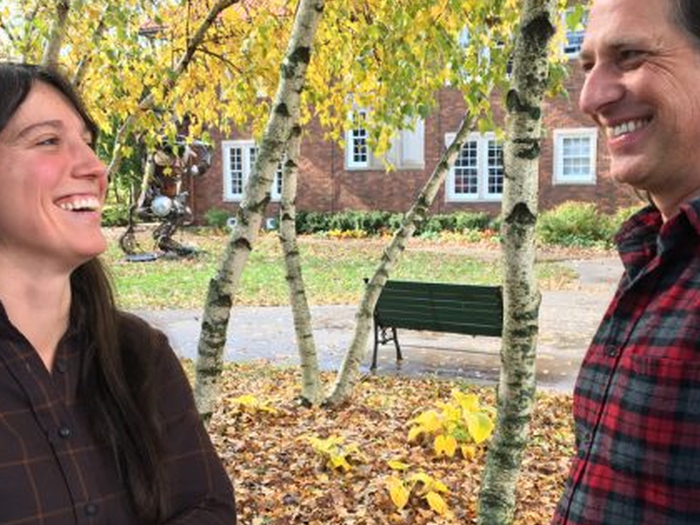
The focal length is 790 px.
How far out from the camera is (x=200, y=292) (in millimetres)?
14292

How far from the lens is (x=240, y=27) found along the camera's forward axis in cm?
749

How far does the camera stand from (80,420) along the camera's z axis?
5.60 ft

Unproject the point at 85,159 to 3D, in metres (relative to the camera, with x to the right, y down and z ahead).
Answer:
(-0.61, -0.24, 1.84)

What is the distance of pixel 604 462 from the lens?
1261mm

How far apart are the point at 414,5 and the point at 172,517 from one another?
4.52 meters

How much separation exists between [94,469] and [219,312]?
2.81 m

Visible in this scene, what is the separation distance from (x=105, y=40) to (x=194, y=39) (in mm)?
739

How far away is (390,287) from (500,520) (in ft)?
19.0

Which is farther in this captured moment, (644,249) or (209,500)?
(209,500)

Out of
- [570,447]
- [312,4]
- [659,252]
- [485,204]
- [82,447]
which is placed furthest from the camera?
[485,204]

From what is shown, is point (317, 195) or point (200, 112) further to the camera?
point (317, 195)

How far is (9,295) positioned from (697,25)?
4.75ft

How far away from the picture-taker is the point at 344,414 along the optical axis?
6.74 m

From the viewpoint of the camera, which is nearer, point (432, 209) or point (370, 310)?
point (370, 310)

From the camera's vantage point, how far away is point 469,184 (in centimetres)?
2543

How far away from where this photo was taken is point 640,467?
1.19 metres

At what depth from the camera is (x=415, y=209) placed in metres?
6.65

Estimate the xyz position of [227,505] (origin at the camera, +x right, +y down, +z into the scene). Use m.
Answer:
(-0.29, 0.59, 1.89)

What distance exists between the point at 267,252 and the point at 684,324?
20.2m

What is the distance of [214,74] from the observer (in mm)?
7764

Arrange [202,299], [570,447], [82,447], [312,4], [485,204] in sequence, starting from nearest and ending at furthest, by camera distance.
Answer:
[82,447] < [312,4] < [570,447] < [202,299] < [485,204]

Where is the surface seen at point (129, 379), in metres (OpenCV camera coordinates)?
(-0.52, 0.27, 1.86)
